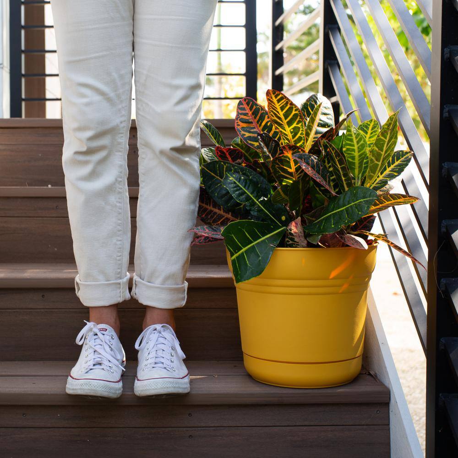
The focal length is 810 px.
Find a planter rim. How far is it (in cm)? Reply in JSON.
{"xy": [323, 248], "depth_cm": 159.6}
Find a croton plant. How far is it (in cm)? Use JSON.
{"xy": [296, 181], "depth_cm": 160.1}
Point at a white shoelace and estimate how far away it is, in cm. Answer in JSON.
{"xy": [98, 349], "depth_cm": 163.6}
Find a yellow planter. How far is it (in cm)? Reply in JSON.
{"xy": [306, 316], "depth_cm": 161.6}
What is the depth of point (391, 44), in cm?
183.4
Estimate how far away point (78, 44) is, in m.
1.613
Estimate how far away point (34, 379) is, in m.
1.700
